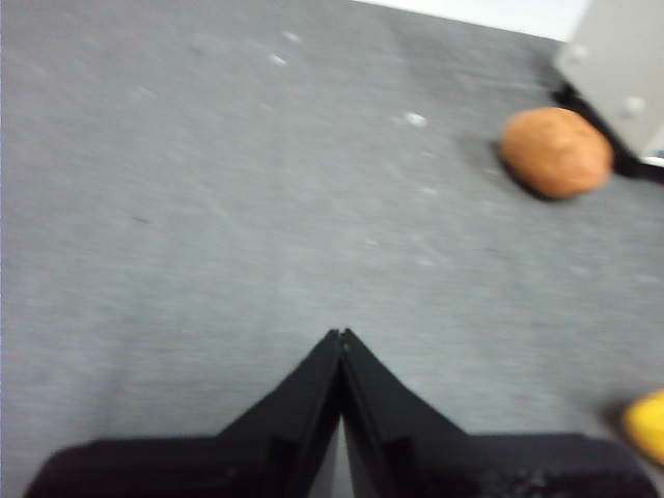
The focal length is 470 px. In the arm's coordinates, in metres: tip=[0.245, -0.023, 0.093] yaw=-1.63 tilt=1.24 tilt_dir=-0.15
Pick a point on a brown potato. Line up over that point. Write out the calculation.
Brown potato: at (554, 150)
Spot straight below the gripper: (289, 497)
Error right in the image: about 0.170 m
Error up in the image: about 0.236 m
Image right, in the arm's axes = (cos(yaw), sin(yaw)) = (cos(-1.63), sin(-1.63)) = (-0.059, -0.998)
Image up, in the arm's axes = (-sin(yaw), cos(yaw)) = (0.998, -0.059)
Move = error right * image right + error up * image up = 0.170 * (-0.059, -0.998) + 0.236 * (0.998, -0.059) = (0.225, -0.184) m
New position = tip + move = (0.245, -0.023) + (0.225, -0.184) = (0.470, -0.207) m
Distance to move = sqrt(0.225^2 + (-0.184)^2) = 0.291 m
Lined up before the move (within 0.02 m)? 0.291 >= 0.02, so no
